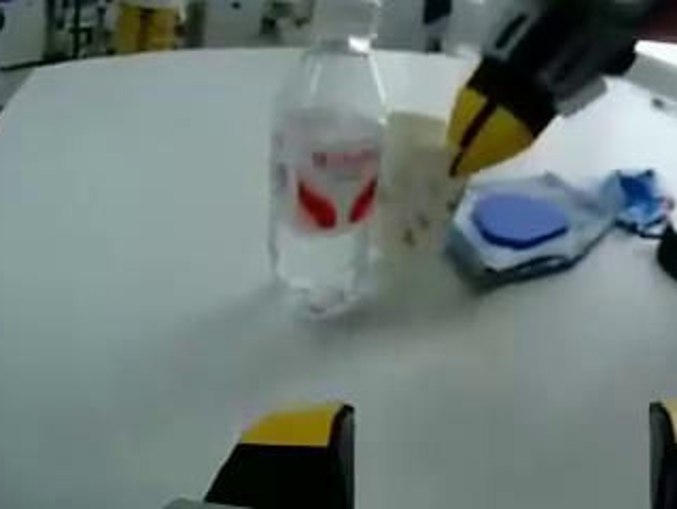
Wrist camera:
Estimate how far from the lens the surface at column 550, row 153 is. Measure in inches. 22.6 in
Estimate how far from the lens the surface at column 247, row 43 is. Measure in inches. 114.3 in
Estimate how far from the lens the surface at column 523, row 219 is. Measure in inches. 14.6 in
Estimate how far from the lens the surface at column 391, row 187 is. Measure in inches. 10.2 in
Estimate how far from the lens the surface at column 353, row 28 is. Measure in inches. 7.5 in
